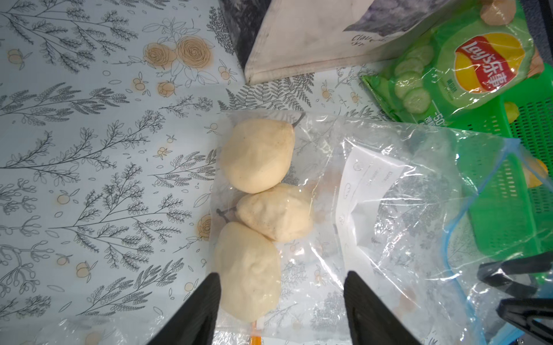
end effector lateral offset to the chips packet at [467, 65]: right 26 centimeters
sideways move to the white label at [367, 180]: right 9 centimeters
forward distance from the fingertips along the tool axis to the chips packet at [467, 65]: 24 centimeters
required vertical gripper shift to the chips packet at [467, 65], wrist frame: up 9 centimeters
